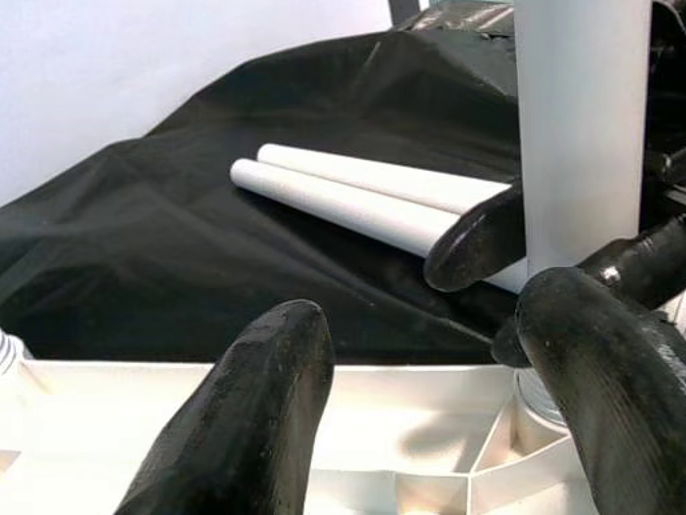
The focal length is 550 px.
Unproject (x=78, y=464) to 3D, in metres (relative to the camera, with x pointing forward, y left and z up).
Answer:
(0.240, 0.114, -0.090)

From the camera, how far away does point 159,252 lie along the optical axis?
0.357m

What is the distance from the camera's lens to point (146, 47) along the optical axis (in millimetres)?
531

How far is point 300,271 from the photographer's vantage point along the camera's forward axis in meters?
0.325

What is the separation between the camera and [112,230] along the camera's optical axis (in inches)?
15.06

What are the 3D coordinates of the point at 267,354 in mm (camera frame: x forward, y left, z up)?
(78, 11, -14)

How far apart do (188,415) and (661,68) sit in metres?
0.175

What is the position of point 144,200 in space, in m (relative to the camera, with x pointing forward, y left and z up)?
(0.414, 0.149, 0.043)

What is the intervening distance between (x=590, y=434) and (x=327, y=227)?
30.2 centimetres

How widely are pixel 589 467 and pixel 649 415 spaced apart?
0.065 feet

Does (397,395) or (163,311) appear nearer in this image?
(397,395)

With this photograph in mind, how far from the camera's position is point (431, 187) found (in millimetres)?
342

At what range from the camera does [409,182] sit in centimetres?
35.2

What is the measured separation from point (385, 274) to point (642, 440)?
0.839 feet

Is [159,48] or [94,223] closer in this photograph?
[94,223]

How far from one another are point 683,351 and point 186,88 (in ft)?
1.903

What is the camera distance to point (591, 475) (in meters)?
0.075

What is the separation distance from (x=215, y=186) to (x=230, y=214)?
0.047 m

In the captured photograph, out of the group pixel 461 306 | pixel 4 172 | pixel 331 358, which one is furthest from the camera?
pixel 4 172

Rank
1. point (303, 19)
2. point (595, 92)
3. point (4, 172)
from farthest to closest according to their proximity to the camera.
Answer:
point (303, 19), point (4, 172), point (595, 92)

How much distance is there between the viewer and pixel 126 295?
1.090 ft

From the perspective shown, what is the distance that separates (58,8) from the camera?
47.6cm

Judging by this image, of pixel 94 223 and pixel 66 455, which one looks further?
pixel 94 223
